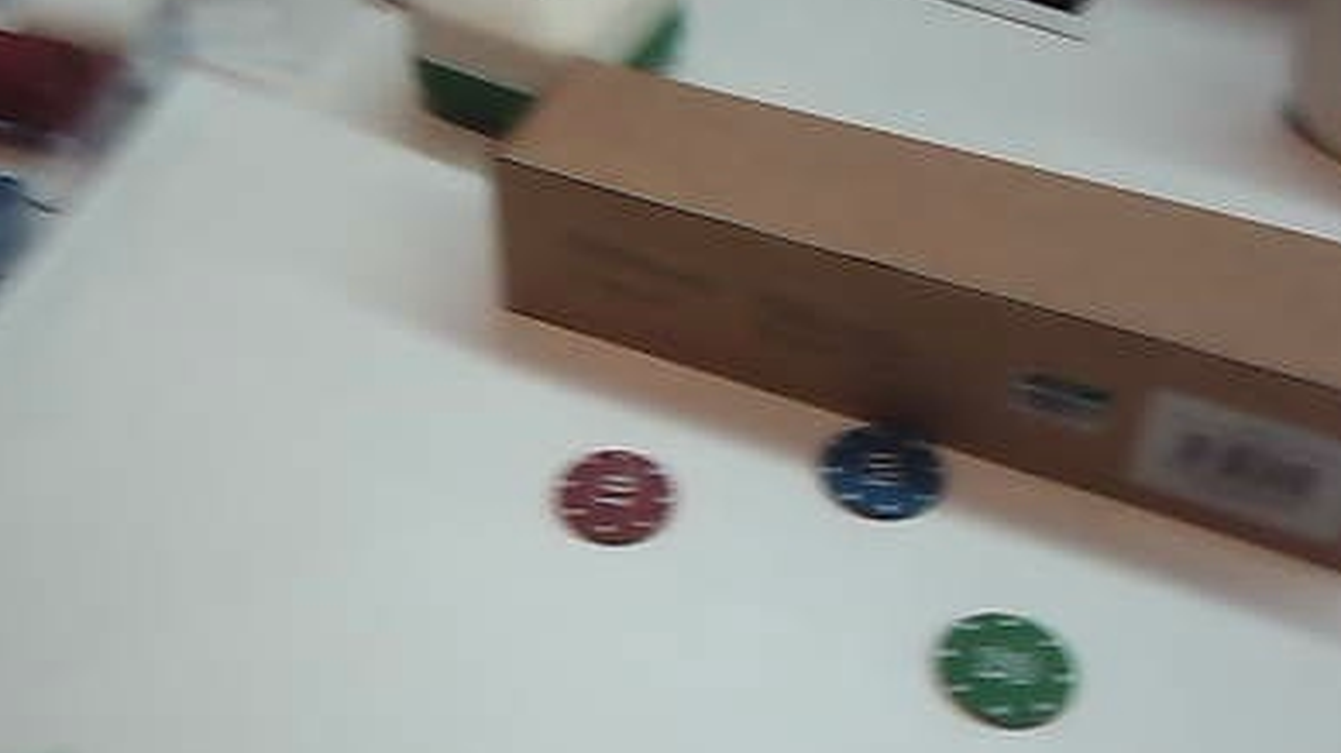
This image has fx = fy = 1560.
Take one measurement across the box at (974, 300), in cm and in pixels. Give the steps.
Physical size ≈ 9.0 cm
Endpoints: (938, 439), (1010, 163)
Size in the image = √((1010 - 938)² + (439 - 163)²) = 285 px
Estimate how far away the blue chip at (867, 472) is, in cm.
49.4
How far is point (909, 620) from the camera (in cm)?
47.0
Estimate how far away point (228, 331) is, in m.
0.573
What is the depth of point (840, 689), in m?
0.456
